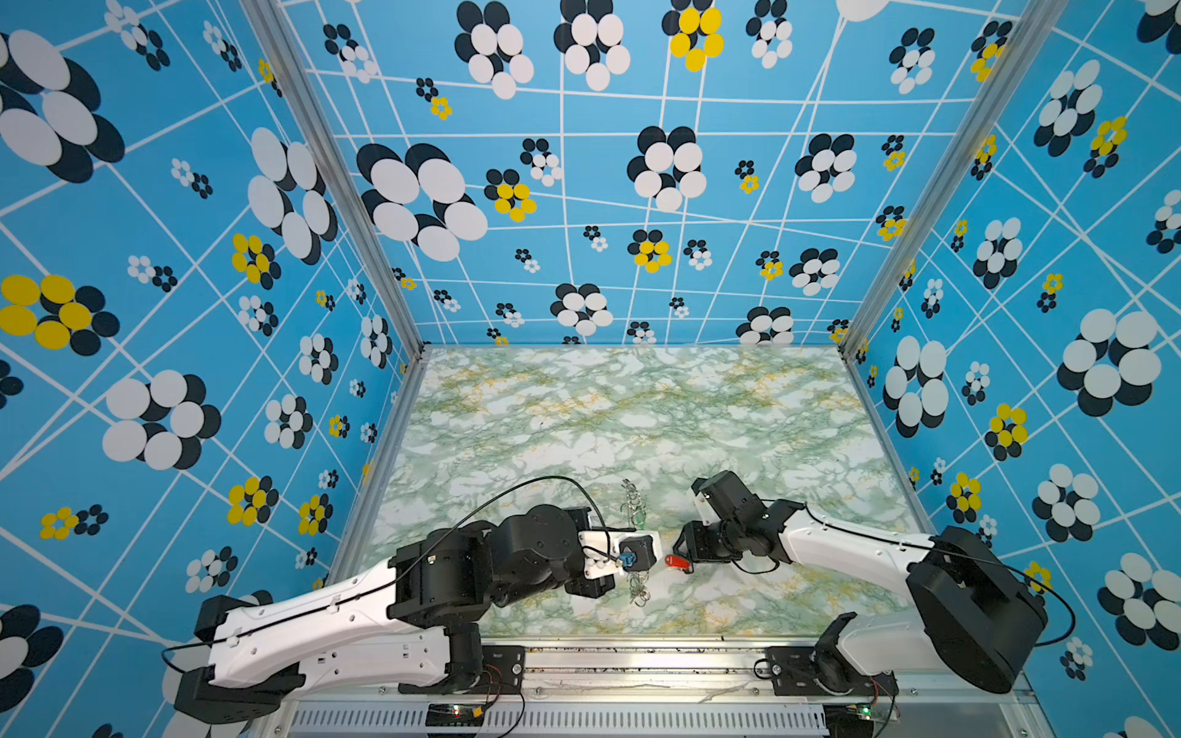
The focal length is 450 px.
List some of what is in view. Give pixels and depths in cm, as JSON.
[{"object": "aluminium base rail", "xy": [599, 688], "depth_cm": 73.7}]
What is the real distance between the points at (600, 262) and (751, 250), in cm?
35.0
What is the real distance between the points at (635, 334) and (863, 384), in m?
0.620
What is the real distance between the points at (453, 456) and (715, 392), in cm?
64.1
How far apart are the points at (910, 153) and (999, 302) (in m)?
0.327
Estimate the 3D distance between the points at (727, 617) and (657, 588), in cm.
13.1
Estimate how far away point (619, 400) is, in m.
1.113
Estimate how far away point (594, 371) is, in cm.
117.4
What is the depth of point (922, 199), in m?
0.931
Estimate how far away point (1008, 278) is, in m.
0.779
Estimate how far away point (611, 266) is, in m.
1.081
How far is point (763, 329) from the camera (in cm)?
122.4
